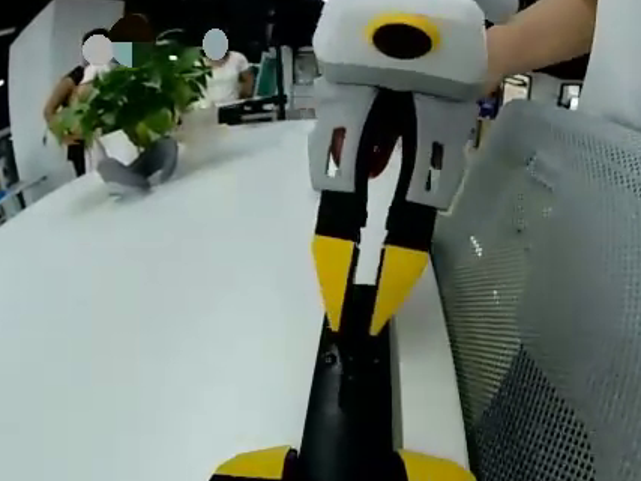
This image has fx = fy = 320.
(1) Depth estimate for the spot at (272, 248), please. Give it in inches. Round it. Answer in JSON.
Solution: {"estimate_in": 11}
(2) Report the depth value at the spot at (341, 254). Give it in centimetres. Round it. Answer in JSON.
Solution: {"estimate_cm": 15}
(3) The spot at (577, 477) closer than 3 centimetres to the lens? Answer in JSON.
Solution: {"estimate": false}
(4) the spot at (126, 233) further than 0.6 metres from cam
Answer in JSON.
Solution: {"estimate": false}
